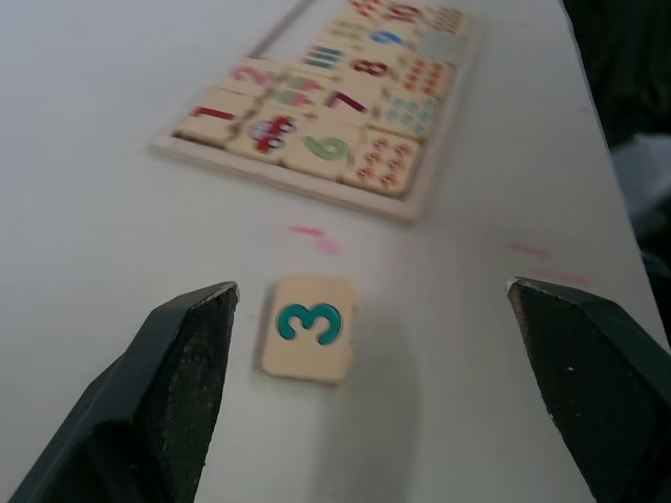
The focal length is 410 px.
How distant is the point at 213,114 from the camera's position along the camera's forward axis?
0.647 ft

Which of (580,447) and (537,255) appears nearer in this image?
(580,447)

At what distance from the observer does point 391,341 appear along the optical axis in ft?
0.449

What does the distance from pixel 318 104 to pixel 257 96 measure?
31 millimetres

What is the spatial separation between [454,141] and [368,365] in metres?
0.123

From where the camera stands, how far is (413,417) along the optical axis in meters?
0.122

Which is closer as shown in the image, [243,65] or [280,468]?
[280,468]

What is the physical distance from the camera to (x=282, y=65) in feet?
0.755

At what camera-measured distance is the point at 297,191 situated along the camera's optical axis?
0.175 meters

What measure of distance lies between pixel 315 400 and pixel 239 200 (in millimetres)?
89

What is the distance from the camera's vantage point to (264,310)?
0.466 feet

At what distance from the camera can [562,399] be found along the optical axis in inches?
3.17

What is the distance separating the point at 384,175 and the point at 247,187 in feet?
0.192

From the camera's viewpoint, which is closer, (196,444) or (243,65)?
(196,444)

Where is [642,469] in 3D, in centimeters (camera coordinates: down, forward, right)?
(3.2, 6.0, 4.5)

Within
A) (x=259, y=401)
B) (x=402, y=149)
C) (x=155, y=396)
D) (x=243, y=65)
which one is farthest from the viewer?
(x=243, y=65)

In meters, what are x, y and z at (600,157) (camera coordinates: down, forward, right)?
(-0.045, 0.199, 0.128)

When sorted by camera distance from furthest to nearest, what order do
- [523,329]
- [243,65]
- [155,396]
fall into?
[243,65] > [523,329] > [155,396]

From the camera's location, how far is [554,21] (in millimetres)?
285

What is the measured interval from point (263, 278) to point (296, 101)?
103 mm

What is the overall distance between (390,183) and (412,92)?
0.071m

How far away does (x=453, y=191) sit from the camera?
0.181 meters

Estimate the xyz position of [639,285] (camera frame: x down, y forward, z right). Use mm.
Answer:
(13, 155, 115)
